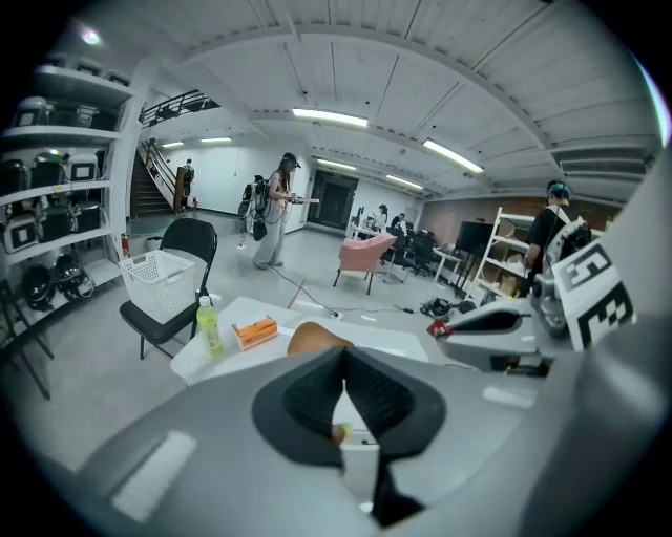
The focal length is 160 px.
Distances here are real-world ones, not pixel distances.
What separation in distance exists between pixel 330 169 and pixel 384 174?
6.080ft

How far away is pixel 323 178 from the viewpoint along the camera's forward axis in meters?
5.045

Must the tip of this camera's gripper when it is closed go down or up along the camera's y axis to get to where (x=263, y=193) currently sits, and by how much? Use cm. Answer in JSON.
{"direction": "up", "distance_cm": 97.0}

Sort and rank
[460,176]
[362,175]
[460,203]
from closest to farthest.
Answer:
1. [460,176]
2. [460,203]
3. [362,175]

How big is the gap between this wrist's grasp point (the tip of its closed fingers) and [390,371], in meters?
0.046

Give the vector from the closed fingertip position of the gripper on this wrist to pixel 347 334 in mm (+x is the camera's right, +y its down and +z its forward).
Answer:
(19, 260, 605)

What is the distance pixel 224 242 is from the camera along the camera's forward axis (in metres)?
2.674

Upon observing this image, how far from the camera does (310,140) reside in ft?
12.043

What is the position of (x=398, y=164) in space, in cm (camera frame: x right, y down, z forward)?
(168.5, -307.6, 401.7)

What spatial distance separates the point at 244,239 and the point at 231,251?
2.905 ft

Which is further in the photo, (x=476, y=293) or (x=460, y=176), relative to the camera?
(x=460, y=176)

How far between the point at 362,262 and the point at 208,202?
209.09 inches

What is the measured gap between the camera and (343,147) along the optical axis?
12.497 feet

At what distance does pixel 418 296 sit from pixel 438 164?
10.923ft

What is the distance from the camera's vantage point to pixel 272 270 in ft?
7.016

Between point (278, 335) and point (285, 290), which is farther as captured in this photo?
point (285, 290)

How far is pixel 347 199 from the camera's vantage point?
17.393 ft

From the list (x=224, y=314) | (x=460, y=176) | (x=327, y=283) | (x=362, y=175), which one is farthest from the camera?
(x=362, y=175)

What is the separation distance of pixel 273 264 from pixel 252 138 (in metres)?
4.159

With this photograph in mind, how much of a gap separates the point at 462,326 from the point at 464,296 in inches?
147.43

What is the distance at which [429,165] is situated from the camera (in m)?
3.366

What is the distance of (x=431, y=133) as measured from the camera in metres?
2.092

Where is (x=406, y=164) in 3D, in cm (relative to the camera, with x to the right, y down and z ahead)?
(185.0, -294.5, 380.1)

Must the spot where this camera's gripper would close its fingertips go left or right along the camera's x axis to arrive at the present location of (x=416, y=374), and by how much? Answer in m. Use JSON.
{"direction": "right", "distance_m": 0.027}

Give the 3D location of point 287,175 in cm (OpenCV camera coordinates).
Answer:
(-68.7, -117.8, 178.2)

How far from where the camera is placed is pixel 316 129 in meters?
3.006
